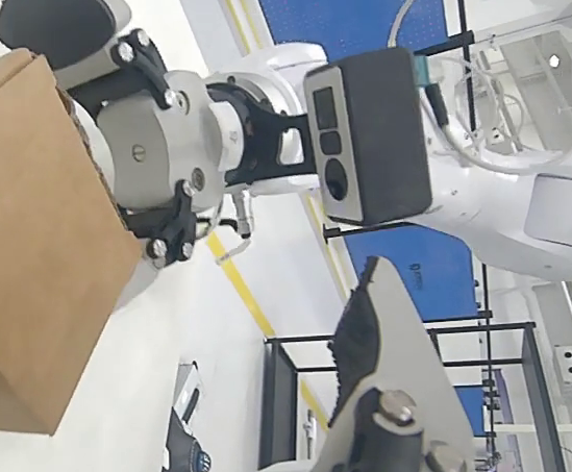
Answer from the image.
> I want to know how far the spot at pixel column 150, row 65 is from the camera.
8.6 inches
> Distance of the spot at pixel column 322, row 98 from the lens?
8.7 inches
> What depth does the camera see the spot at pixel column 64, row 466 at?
9.5 inches
